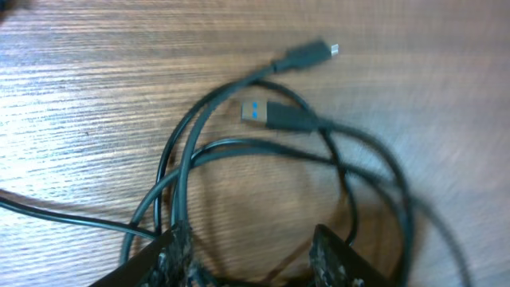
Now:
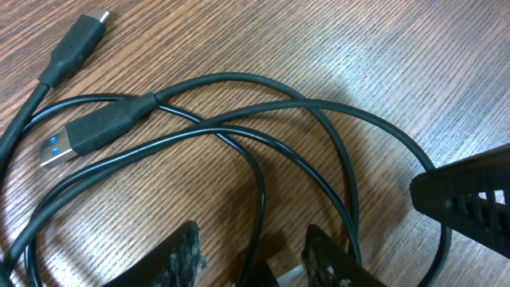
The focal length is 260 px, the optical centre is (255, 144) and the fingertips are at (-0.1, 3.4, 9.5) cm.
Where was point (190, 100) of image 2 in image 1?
[342, 140]
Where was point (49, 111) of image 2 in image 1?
[262, 83]
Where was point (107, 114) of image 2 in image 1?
[299, 115]
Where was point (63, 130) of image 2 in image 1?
[264, 103]
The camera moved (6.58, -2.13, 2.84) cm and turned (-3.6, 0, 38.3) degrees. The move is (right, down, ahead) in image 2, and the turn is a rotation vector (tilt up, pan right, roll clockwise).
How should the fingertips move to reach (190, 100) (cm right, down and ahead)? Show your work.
Match in image 1: (342, 140)
Lens distortion: small
With the camera's turn undone = (342, 140) rotated by (3.6, 0, -38.3) degrees = (316, 71)
Parallax in x = 316 - 190 = 126 px
Pixels from centre = 316 - 255 = 61 px
Depth = (focal length · move right - pixels from centre · move ahead) / parallax = (260 · 6.58 - 61 · 2.84) / 126 = (1710.8 - 173.24) / 126 = 1537.56 / 126 = 12.2 cm
Right of the camera = (x - centre x) · depth / focal length = (190 - 255) · 12.2 / 260 = -3.0 cm
Down from the camera = (y - centre y) · depth / focal length = (100 - 144) · 12.2 / 260 = -2.1 cm
Offset = (right, down, depth) - fingertips = (-3.0, -2.1, 12.2) - (-0.1, 3.4, 9.5) = (-2.9, -5.5, 2.7) cm
Between the fingers? no
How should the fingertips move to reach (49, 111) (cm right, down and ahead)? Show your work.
Match in image 1: (262, 83)
Lens distortion: small
With the camera's turn undone = (262, 83) rotated by (3.6, 0, -38.3) degrees = (217, 76)
Parallax in x = 217 - 49 = 168 px
Pixels from centre = 217 - 255 = -38 px
Depth = (focal length · move right - pixels from centre · move ahead) / parallax = (260 · 6.58 - (-38) · 2.84) / 168 = (1710.8 - (-107.92)) / 168 = 1818.72 / 168 = 10.8 cm
Right of the camera = (x - centre x) · depth / focal length = (49 - 255) · 10.8 / 260 = -8.6 cm
Down from the camera = (y - centre y) · depth / focal length = (111 - 144) · 10.8 / 260 = -1.4 cm
Offset = (right, down, depth) - fingertips = (-8.6, -1.4, 10.8) - (-0.1, 3.4, 9.5) = (-8.5, -4.8, 1.3) cm
Between the fingers? no
